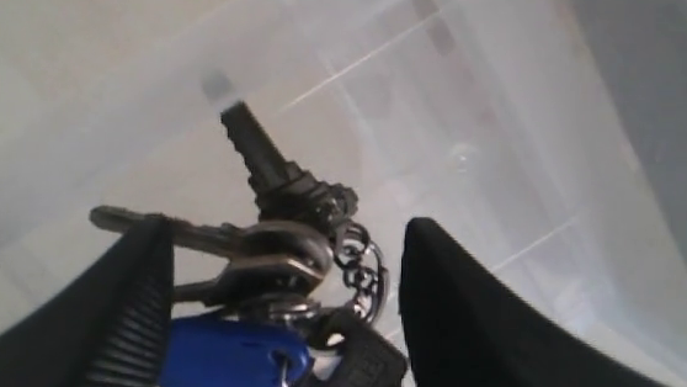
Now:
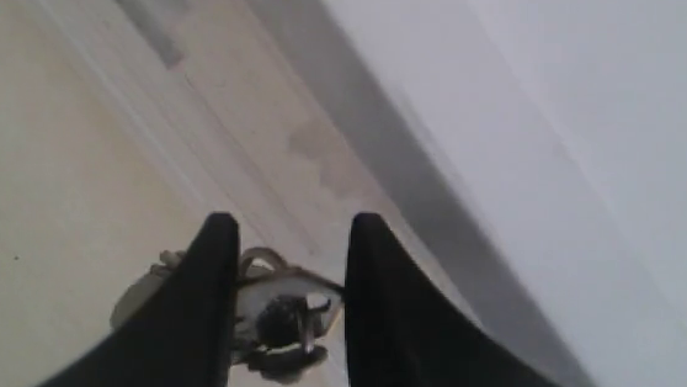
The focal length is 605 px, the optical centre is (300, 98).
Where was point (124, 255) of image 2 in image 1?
out of view
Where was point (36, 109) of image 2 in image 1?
out of view
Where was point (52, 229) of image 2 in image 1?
out of view
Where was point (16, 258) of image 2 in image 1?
out of view
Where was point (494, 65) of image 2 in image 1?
out of view
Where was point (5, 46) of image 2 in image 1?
out of view
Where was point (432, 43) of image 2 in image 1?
out of view
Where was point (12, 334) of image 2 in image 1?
out of view
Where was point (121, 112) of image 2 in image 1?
out of view
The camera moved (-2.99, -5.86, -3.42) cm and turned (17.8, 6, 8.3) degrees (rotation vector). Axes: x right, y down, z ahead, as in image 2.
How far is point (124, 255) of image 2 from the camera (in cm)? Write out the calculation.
Same point in image 1: out of view, so can't triangulate
Depth by eye ≈ 28.5 cm
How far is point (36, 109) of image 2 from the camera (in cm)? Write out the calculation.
Same point in image 1: out of view, so can't triangulate
Depth by eye ≈ 27.8 cm
